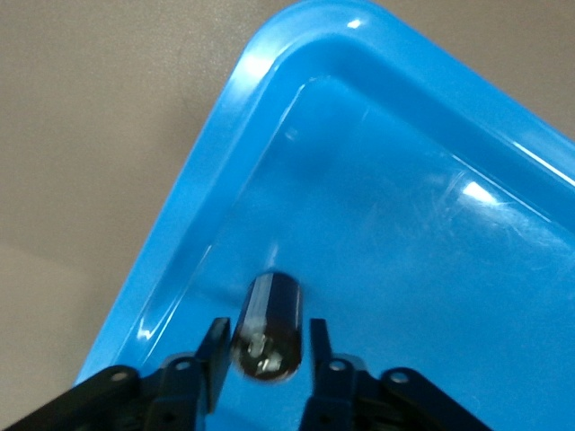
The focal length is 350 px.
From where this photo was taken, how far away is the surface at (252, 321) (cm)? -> 14.7 cm
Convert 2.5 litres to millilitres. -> 2.5 litres is 2,500 millilitres.
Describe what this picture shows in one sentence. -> A black two-fingered gripper is positioned around a small, dark, shiny cylinder in a glossy blue tray on a beige surface.
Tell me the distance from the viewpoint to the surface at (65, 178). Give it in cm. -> 17.4 cm
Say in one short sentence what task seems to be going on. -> The gripper seems to be picking up or placing a small object.
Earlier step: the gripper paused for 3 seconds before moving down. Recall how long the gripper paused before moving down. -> 3 seconds
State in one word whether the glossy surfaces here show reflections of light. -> Yes
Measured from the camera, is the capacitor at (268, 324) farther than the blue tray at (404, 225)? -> no
